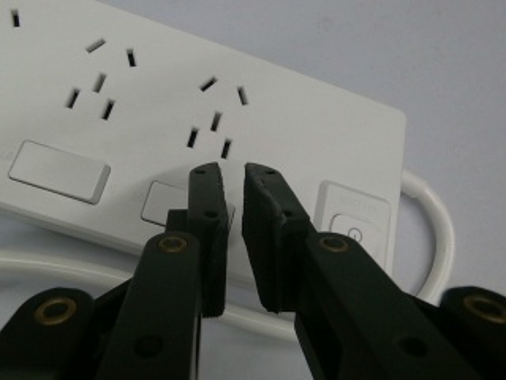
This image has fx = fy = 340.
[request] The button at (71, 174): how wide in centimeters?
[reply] ~1.4 cm
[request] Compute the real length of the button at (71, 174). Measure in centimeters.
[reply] ~3.0 cm
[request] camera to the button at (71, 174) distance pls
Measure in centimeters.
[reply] ~11.1 cm
